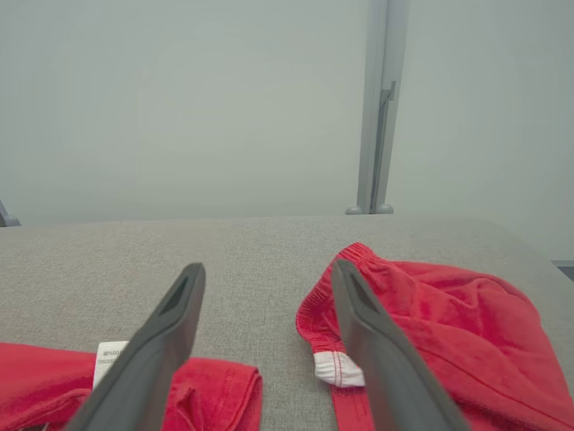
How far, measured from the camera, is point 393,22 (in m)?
0.642

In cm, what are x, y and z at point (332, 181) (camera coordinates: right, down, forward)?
(11.0, -8.0, 78.9)

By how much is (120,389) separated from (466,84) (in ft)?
2.635

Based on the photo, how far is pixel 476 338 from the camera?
0.190 metres

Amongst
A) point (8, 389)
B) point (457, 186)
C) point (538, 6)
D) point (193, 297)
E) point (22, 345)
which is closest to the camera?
point (193, 297)

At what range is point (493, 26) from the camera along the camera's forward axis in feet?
2.100

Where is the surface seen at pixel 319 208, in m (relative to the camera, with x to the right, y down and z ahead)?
(0.082, -0.016, 0.821)

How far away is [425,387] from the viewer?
61 millimetres

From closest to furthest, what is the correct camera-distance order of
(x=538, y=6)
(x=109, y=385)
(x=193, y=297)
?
1. (x=109, y=385)
2. (x=193, y=297)
3. (x=538, y=6)

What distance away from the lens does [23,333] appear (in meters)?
0.270

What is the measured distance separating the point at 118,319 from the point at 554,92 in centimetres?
88.4

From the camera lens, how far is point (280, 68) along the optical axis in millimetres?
685

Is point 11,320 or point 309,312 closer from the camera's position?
point 309,312

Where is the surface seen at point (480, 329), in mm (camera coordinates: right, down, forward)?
(126, 75, 207)

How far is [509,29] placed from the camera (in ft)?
2.100

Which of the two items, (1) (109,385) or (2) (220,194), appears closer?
(1) (109,385)

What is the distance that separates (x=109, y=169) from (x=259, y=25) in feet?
1.623

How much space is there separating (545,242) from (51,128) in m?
1.287

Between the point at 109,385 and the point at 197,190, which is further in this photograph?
the point at 197,190

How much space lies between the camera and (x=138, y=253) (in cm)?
38.0

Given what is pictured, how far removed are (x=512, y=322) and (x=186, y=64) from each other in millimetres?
714

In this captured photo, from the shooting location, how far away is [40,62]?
2.224ft

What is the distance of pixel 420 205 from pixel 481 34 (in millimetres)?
363
